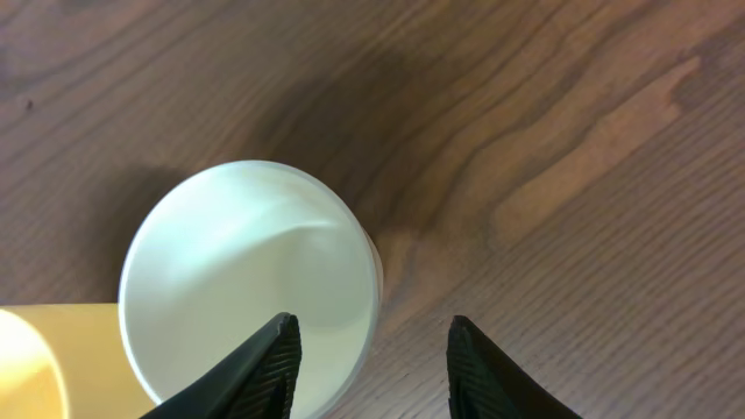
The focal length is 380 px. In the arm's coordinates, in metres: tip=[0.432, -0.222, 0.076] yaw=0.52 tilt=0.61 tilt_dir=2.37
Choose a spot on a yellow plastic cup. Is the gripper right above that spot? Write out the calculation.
Yellow plastic cup: pixel (68, 380)
Going straight down, the gripper lands at: (403, 309)
Offset right in the picture ≈ -0.093 m
Offset up in the picture ≈ -0.015 m
Picture right, in the arm's axes = (cos(yaw), sin(yaw)) = (cos(0.52), sin(0.52)) = (0.868, 0.497)
Picture up, in the arm's axes = (-sin(yaw), cos(yaw)) = (-0.497, 0.868)
Move = offset right * picture right + offset up * picture up = -0.093 * (0.868, 0.497) + (-0.015) * (-0.497, 0.868) = (-0.073, -0.059) m
New position = tip + move = (0.432, -0.222) + (-0.073, -0.059) = (0.359, -0.281) m
Length of the move = sqrt((-0.073)^2 + (-0.059)^2) = 0.094 m
Lined up (within 0.02 m)? 0.094 >= 0.02, so no
